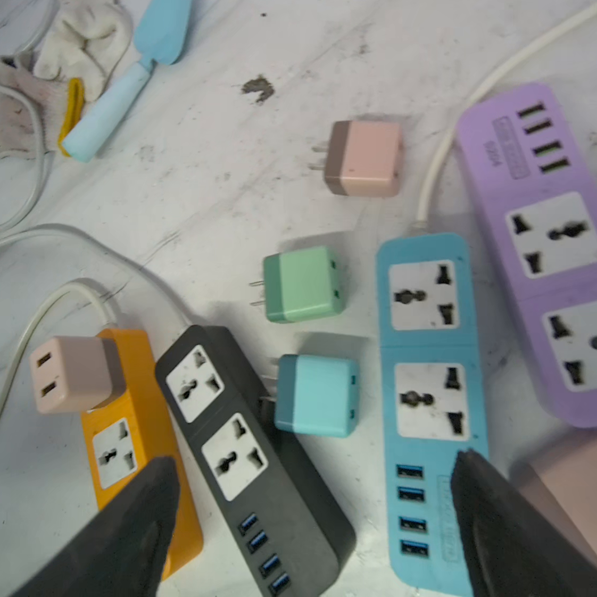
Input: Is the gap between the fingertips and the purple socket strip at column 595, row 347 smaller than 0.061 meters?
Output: No.
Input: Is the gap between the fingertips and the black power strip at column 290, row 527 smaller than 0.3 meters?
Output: Yes.
